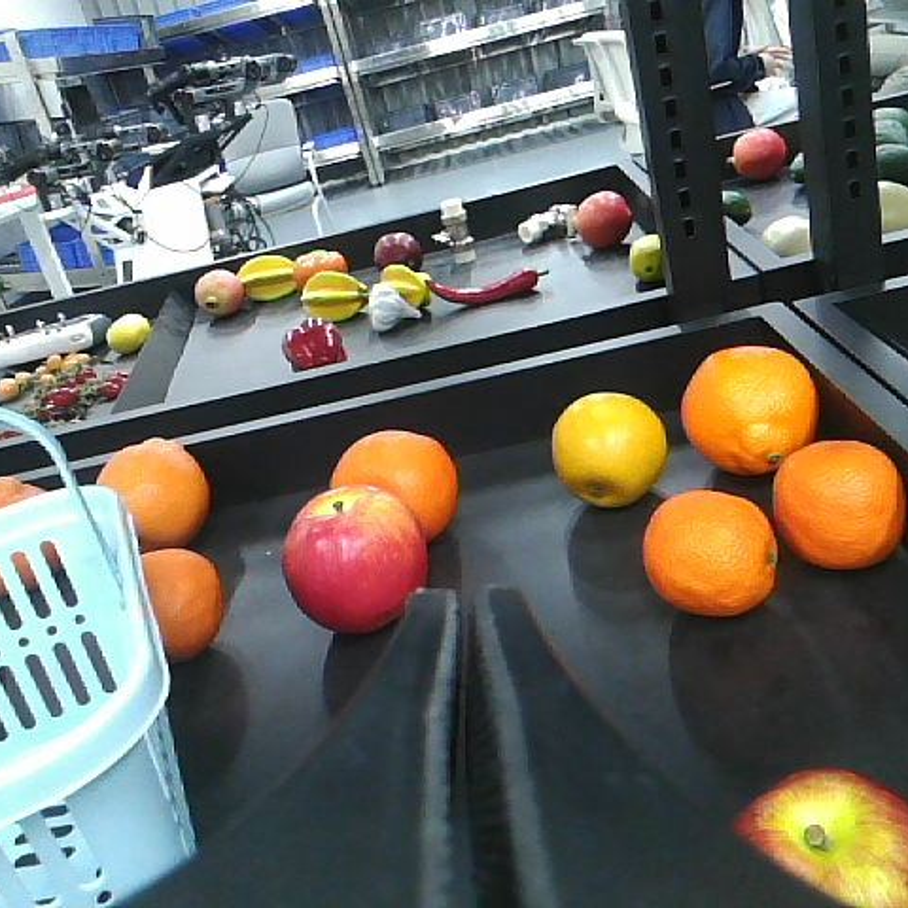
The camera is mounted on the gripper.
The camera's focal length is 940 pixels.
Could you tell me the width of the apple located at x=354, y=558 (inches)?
The apple located at x=354, y=558: about 3.6 inches.
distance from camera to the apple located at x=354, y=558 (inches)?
Roughly 23.3 inches.
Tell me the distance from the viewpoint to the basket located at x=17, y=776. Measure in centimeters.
32.2 centimeters from the camera.
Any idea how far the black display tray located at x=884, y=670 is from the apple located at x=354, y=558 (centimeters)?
That's roughly 30.6 centimeters.
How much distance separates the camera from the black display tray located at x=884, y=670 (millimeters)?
Approximately 484 millimeters.
